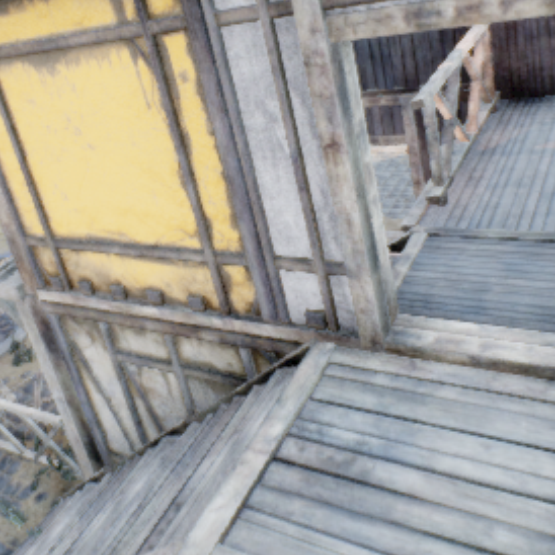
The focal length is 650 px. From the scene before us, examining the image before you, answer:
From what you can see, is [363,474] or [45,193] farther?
[45,193]

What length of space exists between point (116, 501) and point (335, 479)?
2.62 meters

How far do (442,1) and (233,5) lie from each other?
1253 millimetres

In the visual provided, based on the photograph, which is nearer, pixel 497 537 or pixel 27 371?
pixel 497 537

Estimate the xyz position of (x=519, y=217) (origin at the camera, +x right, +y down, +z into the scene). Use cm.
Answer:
(210, -58, 589)

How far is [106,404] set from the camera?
268 inches

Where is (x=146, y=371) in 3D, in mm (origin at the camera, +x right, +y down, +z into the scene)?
(-1228, 815, 6153)

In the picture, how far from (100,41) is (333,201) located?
1991 millimetres

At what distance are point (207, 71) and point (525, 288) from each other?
9.34 ft

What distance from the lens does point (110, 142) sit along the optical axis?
4.83 metres

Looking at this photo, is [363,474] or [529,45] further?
[529,45]

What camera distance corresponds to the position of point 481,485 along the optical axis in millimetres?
3600

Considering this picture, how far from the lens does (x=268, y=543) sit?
11.6 feet

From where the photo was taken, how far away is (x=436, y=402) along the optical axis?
162 inches

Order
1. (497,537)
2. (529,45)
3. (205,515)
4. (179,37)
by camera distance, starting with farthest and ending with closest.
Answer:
1. (529,45)
2. (179,37)
3. (205,515)
4. (497,537)

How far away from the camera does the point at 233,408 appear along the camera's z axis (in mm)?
5281

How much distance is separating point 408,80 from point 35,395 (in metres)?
7.35

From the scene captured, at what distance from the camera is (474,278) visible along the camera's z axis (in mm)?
5301

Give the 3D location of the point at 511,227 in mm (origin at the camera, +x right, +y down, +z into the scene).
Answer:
(1981, -479, 5774)

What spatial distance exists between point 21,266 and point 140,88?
2.76m

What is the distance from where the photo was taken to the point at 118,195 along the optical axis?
16.8 ft

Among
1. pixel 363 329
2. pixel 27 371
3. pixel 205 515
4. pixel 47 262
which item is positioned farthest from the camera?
pixel 27 371

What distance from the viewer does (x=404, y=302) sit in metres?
5.21
